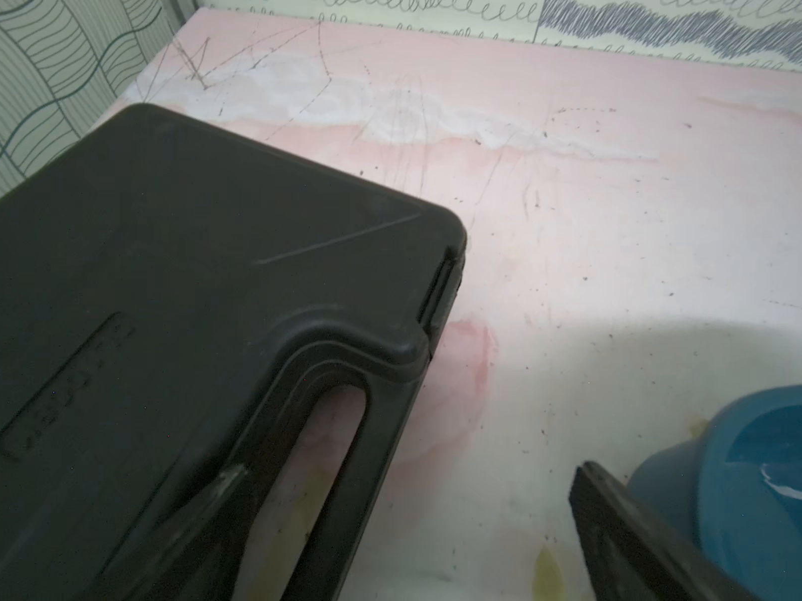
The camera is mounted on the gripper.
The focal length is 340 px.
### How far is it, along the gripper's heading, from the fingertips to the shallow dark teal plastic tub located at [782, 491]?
Roughly 33mm

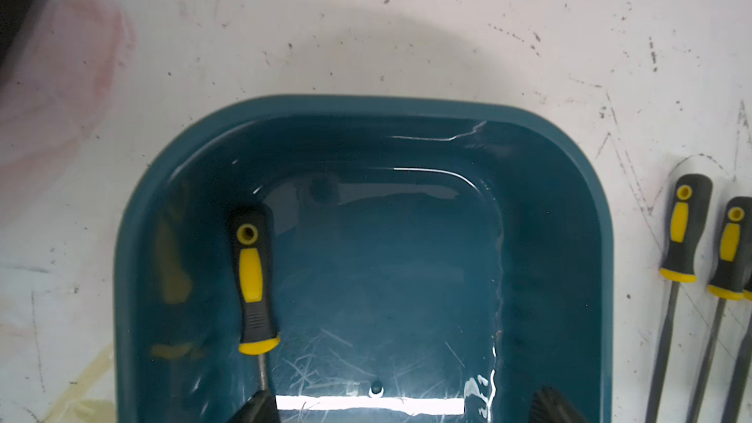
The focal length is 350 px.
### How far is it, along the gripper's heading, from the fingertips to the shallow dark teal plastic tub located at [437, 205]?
Roughly 102mm

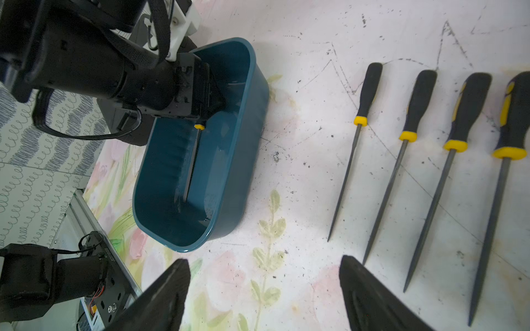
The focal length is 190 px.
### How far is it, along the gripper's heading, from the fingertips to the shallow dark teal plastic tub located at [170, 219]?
Roughly 145mm

